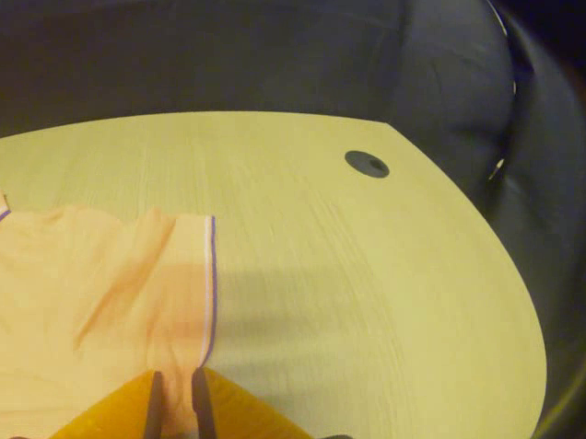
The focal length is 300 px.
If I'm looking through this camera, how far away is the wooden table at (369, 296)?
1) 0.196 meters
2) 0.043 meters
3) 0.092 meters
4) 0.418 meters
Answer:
1
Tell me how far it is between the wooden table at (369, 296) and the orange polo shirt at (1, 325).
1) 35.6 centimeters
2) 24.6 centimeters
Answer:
2
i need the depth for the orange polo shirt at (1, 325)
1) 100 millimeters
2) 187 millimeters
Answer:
1
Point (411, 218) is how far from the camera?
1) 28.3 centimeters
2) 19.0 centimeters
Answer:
1
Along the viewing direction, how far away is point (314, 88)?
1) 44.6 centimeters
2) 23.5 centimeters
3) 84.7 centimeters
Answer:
1
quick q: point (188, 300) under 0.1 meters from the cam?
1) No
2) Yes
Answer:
1
